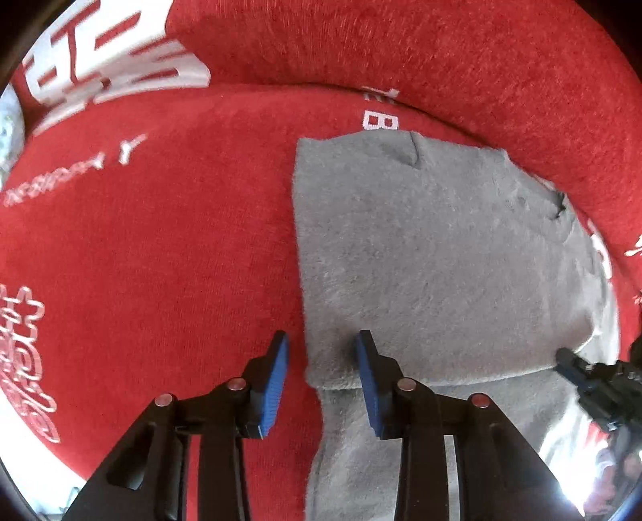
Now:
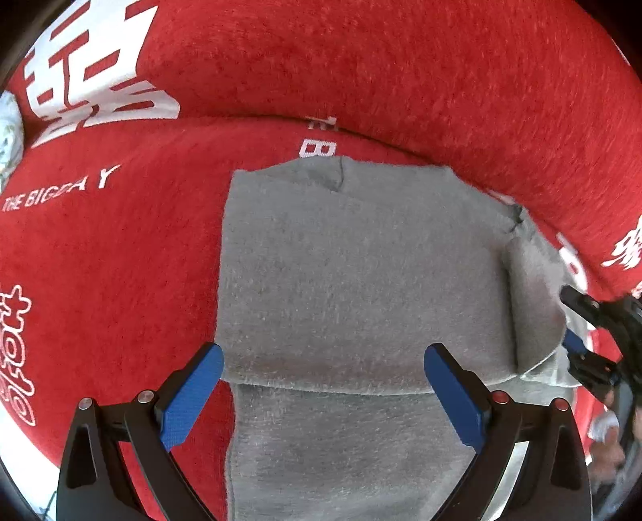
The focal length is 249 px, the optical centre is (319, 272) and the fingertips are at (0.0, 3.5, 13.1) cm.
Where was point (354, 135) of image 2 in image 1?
[412, 110]
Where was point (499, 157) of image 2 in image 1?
[551, 147]
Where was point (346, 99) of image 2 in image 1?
[416, 72]
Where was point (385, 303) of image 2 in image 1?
[469, 294]
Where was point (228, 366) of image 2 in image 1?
[330, 371]
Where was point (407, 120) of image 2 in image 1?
[475, 101]
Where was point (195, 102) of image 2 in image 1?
[230, 69]
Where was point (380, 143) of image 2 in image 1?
[438, 120]
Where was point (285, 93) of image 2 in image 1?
[350, 59]
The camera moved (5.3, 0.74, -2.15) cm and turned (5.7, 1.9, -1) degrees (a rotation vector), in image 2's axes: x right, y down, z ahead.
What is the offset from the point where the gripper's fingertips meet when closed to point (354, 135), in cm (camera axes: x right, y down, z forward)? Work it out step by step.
Same point in image 1: (412, 110)
Lens distortion: too large to triangulate
Depth ≈ 23.1 cm
Right of the camera ≈ 3.7 cm
Down from the camera ≈ -14.5 cm
From the fingertips = (right, down, depth) − fingertips = (3.7, -14.5, 23.1) − (0.0, 3.5, 13.1) = (3.7, -18.0, 10.0) cm
Would closing now pinch that exact spot? no
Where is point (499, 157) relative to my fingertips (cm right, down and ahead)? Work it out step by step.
Same point in image 1: (551, 147)
Lens distortion: too large to triangulate
Depth ≈ 18.4 cm
Right of the camera ≈ 18.4 cm
Down from the camera ≈ -11.8 cm
From the fingertips = (right, down, depth) − fingertips = (18.4, -11.8, 18.4) − (0.0, 3.5, 13.1) = (18.4, -15.3, 5.3) cm
Would closing now pinch that exact spot? no
